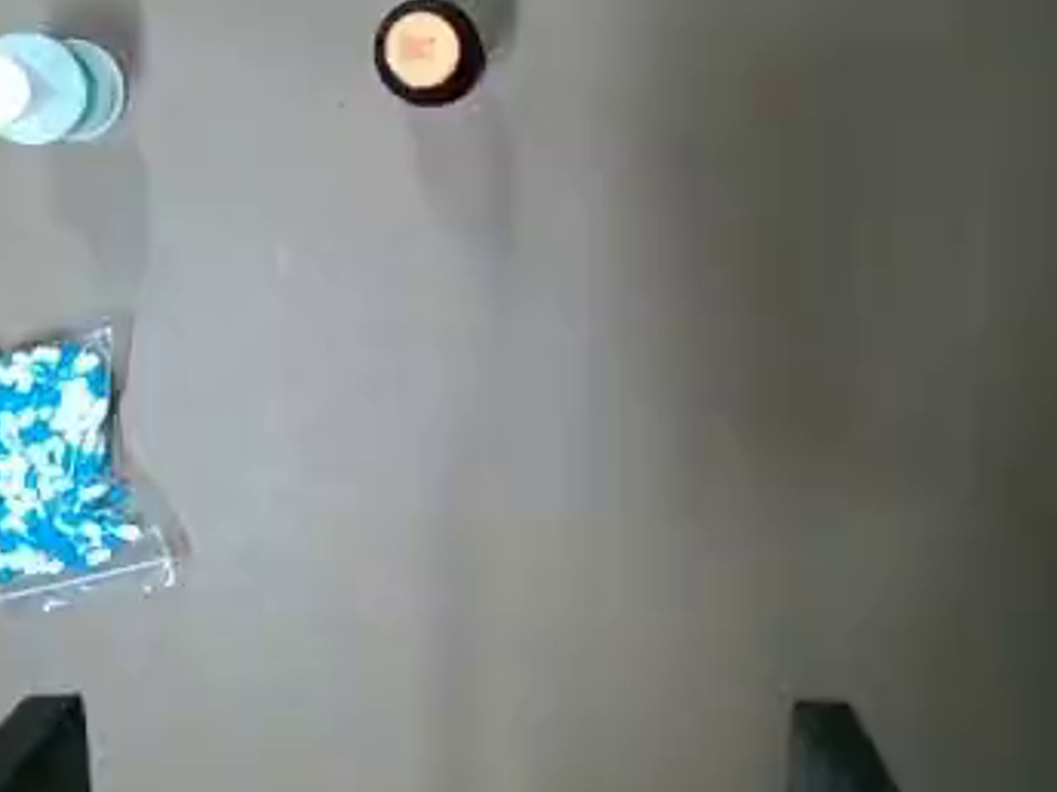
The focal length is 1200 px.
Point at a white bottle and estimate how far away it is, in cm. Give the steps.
Pixel: (35, 87)
Opposite edges: (39, 35), (39, 142)
Size in pixels = 142 - 35 = 107 px
True size ≈ 4.4 cm
Distance = focal length * true size / size in pixels = 1200 * 4.4 / 107 = 49.3 cm
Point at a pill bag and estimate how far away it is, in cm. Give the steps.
Pixel: (62, 517)
Opposite edges: (30, 346), (92, 586)
Size in pixels = sqrt((92 - 30)^2 + (586 - 346)^2) = 248 px
True size ≈ 12.6 cm
Distance = focal length * true size / size in pixels = 1200 * 12.6 / 248 = 61.0 cm
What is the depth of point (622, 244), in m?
0.573
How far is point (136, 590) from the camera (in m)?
0.605
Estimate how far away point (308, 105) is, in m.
0.561
